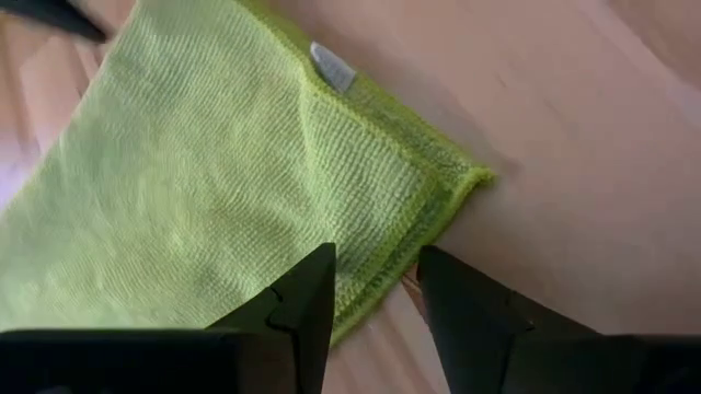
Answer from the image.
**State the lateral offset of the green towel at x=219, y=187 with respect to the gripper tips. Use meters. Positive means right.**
-0.060

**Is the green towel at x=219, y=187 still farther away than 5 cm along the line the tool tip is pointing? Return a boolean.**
False

